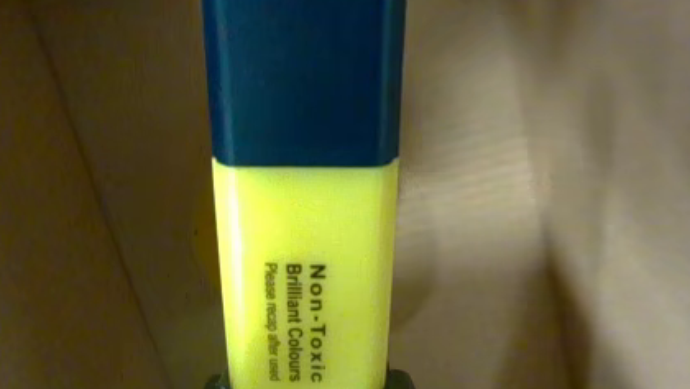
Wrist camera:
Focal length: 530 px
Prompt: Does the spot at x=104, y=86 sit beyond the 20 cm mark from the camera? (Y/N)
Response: N

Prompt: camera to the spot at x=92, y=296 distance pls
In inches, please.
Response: Estimated at 5.5 in.

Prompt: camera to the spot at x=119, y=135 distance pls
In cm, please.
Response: Estimated at 15.7 cm.

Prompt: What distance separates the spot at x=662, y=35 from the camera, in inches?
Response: Estimated at 3.9 in.

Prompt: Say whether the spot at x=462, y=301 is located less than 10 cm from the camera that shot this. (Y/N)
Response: N

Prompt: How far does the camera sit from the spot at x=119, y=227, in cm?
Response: It's 16.2 cm away.

